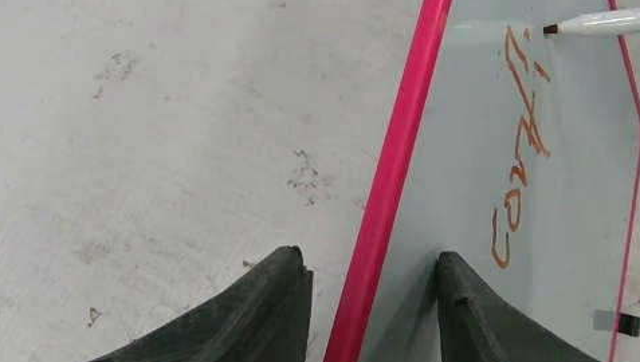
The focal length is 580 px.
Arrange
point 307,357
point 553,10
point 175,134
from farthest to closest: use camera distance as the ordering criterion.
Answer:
point 175,134
point 307,357
point 553,10

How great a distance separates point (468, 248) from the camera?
16.0cm

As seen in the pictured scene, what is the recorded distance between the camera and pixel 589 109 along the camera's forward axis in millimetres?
249

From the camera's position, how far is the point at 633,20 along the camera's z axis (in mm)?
190

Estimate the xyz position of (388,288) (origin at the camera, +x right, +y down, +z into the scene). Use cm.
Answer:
(1.5, 2.4, 12.7)

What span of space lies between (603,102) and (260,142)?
21.4 cm

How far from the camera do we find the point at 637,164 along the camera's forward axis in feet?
1.146

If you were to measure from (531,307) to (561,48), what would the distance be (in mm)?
99

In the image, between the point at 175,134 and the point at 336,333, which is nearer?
the point at 336,333

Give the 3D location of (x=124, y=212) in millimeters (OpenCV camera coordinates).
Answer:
(-120, 20, 376)

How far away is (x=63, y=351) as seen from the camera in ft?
1.162

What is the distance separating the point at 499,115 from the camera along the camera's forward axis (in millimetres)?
172

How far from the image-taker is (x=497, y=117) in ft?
0.558

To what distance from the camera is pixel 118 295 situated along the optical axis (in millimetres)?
363

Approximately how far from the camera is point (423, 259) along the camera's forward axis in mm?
140

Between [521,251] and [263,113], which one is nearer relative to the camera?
[521,251]

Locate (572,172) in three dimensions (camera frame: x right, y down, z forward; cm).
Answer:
(10.7, -0.4, 23.5)

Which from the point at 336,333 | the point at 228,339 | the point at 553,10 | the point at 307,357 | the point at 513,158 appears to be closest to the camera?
the point at 228,339

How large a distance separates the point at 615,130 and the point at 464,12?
0.186 meters

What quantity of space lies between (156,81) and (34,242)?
125 mm

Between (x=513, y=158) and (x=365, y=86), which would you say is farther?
(x=365, y=86)

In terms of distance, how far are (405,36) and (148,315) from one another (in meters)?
0.254

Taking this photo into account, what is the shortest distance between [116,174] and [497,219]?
0.277 m
